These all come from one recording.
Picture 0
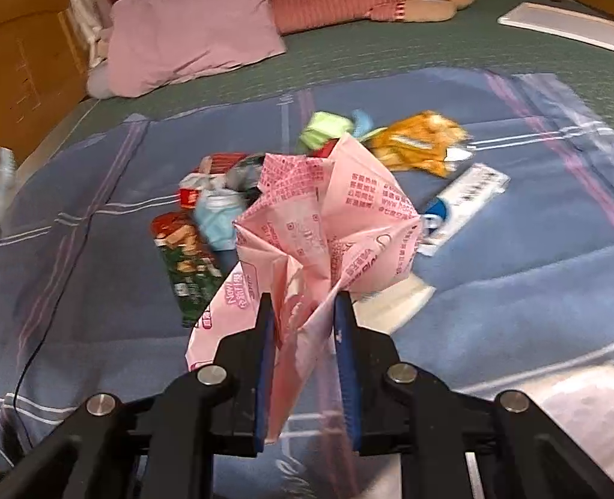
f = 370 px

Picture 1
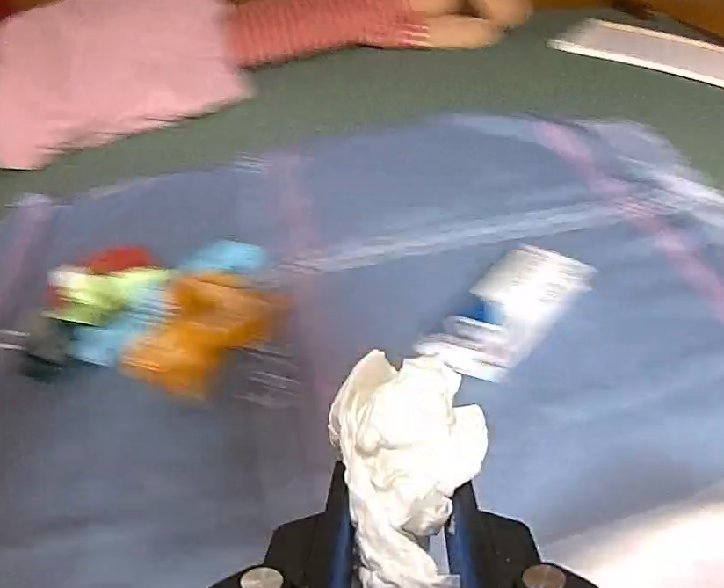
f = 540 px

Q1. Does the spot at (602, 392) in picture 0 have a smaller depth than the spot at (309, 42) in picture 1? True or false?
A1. True

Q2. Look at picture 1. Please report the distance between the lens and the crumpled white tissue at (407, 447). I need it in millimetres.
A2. 99 millimeters

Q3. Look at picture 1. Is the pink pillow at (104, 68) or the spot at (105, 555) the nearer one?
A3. The spot at (105, 555)

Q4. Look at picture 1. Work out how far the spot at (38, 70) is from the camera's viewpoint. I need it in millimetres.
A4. 821 millimeters

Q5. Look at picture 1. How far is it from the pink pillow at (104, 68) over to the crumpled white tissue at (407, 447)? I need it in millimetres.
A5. 993 millimeters

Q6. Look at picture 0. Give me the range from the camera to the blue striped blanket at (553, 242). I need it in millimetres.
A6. 307 millimeters

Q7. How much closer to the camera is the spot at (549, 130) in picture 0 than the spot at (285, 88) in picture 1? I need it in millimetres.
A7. 497 millimeters

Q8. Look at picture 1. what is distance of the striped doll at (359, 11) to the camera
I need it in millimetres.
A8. 1055 millimeters

